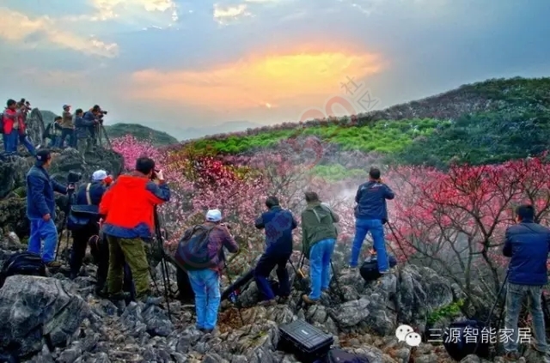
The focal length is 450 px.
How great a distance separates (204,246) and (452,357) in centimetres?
510

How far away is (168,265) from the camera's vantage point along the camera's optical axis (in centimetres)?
1083

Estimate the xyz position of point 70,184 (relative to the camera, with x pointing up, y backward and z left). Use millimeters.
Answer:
(-70, -9203, 4151)

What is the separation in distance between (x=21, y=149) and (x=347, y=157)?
17220 millimetres

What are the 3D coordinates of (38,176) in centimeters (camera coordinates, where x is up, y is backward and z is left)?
(10, -865, 451)

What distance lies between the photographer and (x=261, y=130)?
40.4 metres

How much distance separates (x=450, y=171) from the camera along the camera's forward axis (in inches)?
719

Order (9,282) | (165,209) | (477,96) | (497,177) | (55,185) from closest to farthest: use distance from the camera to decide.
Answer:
(9,282)
(55,185)
(497,177)
(165,209)
(477,96)

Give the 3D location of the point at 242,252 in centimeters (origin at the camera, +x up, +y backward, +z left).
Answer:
(-209, -1332, 94)

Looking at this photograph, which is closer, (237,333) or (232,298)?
(237,333)

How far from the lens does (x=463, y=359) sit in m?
8.17

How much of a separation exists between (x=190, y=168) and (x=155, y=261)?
11906 mm

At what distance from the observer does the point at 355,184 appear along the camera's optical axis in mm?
20594

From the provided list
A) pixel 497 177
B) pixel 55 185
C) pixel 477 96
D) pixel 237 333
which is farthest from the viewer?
pixel 477 96

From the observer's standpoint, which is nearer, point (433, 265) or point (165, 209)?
point (433, 265)

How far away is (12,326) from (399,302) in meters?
7.53

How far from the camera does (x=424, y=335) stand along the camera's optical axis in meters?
10.5

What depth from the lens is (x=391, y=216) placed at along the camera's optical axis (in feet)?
49.2

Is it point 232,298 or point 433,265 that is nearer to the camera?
point 232,298

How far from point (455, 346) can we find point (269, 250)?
387 centimetres

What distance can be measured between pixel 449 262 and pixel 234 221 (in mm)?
7600

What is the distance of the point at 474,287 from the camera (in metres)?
12.9

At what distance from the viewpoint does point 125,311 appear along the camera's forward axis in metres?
7.61
